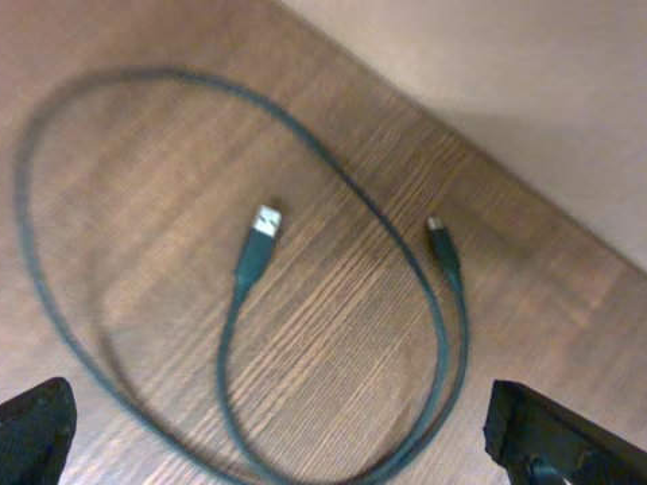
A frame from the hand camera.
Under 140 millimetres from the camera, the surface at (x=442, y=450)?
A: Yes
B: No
B: No
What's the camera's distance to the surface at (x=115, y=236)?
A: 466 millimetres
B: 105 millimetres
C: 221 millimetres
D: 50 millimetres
C: 221 millimetres
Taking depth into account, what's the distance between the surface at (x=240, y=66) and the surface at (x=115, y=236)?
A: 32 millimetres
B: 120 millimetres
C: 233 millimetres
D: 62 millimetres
B: 120 millimetres
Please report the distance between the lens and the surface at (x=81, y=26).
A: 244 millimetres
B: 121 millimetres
A: 244 millimetres
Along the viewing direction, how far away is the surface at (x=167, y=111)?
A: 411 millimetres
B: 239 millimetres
B: 239 millimetres
